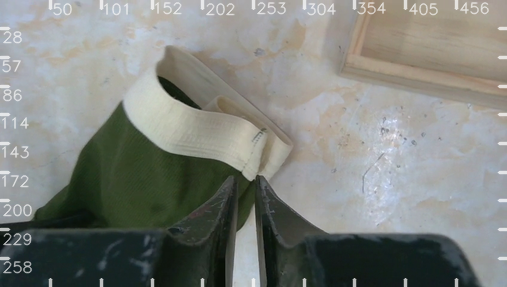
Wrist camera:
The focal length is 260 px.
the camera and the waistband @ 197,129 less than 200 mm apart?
Yes.

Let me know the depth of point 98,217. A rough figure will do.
229 mm.

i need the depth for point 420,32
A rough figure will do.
160 mm.

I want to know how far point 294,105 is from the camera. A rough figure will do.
188 mm.

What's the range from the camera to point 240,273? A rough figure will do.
217 mm.

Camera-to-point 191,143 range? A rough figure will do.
158 mm.

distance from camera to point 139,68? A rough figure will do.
214 mm.

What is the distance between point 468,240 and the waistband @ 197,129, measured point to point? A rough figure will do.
193 mm.

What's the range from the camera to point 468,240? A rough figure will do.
172 mm.

